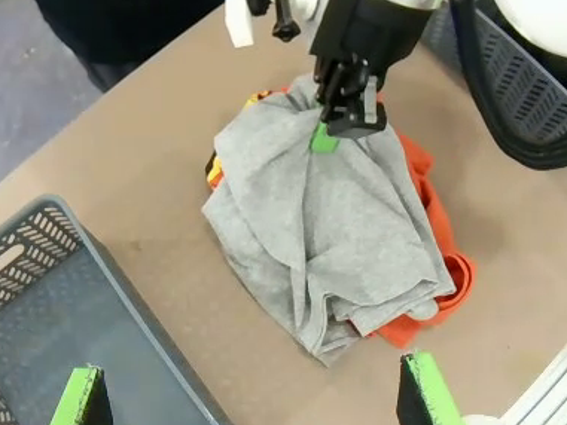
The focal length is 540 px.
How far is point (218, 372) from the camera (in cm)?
54.5
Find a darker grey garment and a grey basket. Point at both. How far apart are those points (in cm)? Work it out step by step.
Darker grey garment: at (325, 235), depth ≈ 49.5 cm
Grey basket: at (36, 303), depth ≈ 58.7 cm
Offset across the image ≈ 32.2 cm
Depth offset = 58.7 - 49.5 = 9.2 cm
Distance = √(offset across the image² + depth offset²) = √(32.2² + 9.2²) = 33.5 cm
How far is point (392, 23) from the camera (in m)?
0.338
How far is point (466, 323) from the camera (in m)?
0.523
